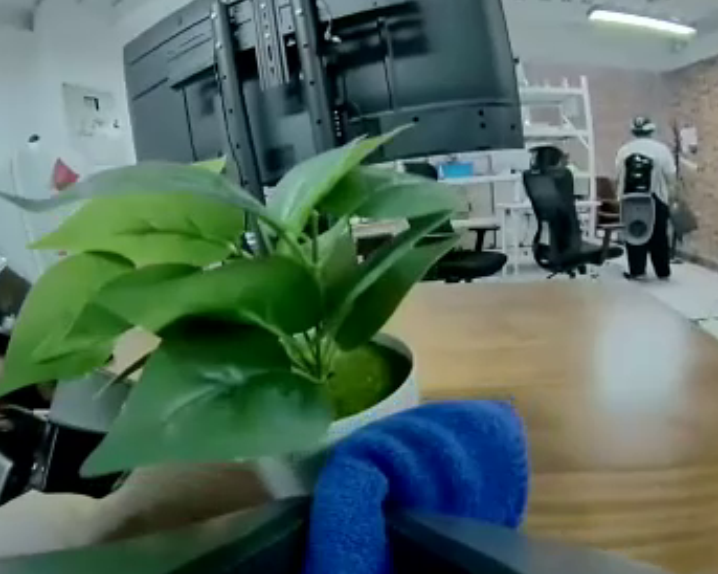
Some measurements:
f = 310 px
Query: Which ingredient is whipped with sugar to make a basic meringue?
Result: Egg whites
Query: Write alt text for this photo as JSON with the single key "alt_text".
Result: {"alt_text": "A gripper holds a cloth beside a potted leafy plant on a wooden table, with a large screen seen from behind and a person standing in the background."}
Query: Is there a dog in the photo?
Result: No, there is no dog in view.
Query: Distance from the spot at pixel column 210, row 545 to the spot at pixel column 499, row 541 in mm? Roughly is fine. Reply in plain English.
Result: The spot at pixel column 499, row 541 and the spot at pixel column 210, row 545 are 73 mm apart.
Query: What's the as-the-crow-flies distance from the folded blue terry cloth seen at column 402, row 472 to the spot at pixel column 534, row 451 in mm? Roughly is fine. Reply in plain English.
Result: The real-world distance between the folded blue terry cloth seen at column 402, row 472 and the spot at pixel column 534, row 451 is approximately 127 mm.
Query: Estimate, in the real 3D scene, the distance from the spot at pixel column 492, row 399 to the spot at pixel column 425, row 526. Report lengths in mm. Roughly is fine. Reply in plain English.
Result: The distance separating the spot at pixel column 492, row 399 and the spot at pixel column 425, row 526 is roughly 177 mm.
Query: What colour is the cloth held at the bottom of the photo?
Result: The cloth is blue.
